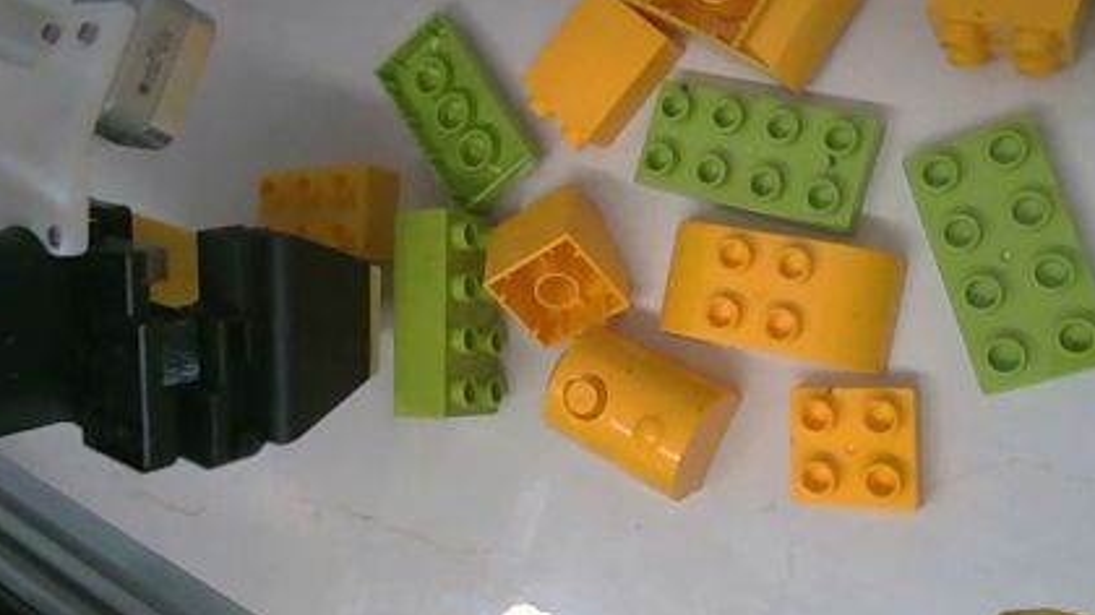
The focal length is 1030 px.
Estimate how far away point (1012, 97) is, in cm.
26.1
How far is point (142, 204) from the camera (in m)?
0.430
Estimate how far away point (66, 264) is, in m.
0.274
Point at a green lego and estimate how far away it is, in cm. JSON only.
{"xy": [1036, 324], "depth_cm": 24.7}
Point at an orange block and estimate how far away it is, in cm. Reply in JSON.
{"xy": [642, 410], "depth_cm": 27.7}
